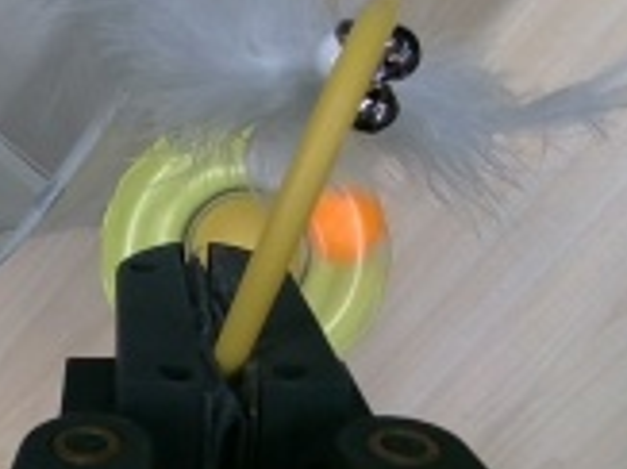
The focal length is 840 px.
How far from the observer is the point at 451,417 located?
0.452 m

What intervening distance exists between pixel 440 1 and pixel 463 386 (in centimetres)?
19.2

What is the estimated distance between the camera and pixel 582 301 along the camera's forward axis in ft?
1.471

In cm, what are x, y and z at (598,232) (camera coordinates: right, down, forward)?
(13.3, 0.0, 44.5)

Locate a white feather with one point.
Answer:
[213, 51]

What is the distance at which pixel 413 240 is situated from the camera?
0.443 meters

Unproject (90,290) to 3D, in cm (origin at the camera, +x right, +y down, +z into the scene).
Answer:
(-12.1, 3.0, 44.1)

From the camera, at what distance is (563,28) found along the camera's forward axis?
43.6 centimetres

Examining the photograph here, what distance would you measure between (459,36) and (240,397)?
369 millimetres

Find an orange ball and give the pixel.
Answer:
[348, 221]

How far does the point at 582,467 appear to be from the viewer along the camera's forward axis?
456 millimetres

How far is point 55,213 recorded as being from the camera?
28.0 cm

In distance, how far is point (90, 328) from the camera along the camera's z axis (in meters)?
0.443

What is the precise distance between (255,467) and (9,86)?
0.390m

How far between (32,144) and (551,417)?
11.91 inches

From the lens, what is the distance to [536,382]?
1.482 ft
